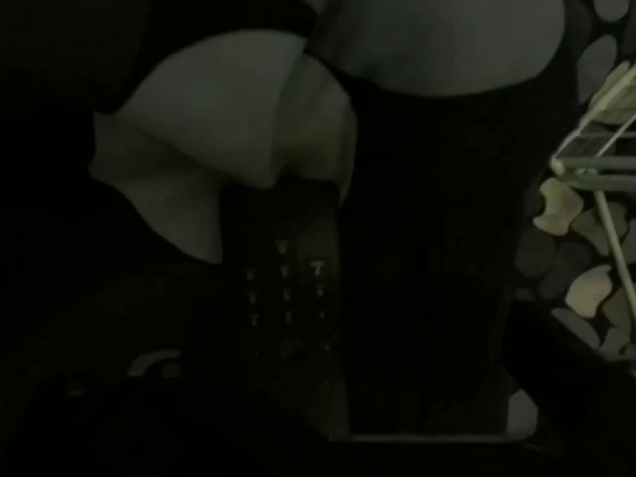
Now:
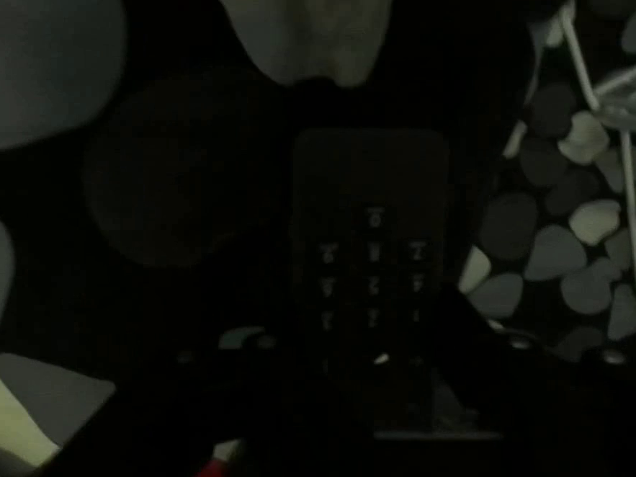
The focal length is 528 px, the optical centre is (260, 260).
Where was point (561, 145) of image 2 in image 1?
[536, 220]
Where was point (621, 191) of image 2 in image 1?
[609, 251]
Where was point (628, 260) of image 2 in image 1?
[629, 317]
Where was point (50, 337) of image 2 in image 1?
out of view
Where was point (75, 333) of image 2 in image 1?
out of view
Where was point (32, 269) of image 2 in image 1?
out of view
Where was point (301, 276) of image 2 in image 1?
moved
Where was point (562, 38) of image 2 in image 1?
hidden
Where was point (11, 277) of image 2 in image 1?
out of view
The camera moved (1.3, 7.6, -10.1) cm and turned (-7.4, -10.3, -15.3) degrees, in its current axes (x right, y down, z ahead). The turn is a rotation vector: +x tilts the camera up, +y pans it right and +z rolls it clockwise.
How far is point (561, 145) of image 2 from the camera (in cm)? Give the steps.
Match in image 1: (536, 220)
Lens distortion: small
Without the rotation = (536, 220) rotated by (7.4, 10.3, 15.3) degrees = (684, 241)
Parallax in x = 684 - 561 = 123 px
Pixels from centre = 684 - 260 = 424 px
Depth = (focal length · move right - pixels from centre · move ahead) / parallax = (528 · 1.3 - 424 · (-10.1)) / 123 = (686.4 - (-4282.4)) / 123 = 4968.8 / 123 = 40.4 cm
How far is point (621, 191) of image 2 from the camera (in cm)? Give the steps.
Match in image 1: (609, 251)
Lens distortion: small
Without the rotation = (609, 251) rotated by (7.4, 10.3, 15.3) degrees = (762, 297)
Parallax in x = 762 - 621 = 141 px
Pixels from centre = 762 - 260 = 502 px
Depth = (focal length · move right - pixels from centre · move ahead) / parallax = (528 · 1.3 - 502 · (-10.1)) / 141 = (686.4 - (-5070.2)) / 141 = 5756.6 / 141 = 40.8 cm
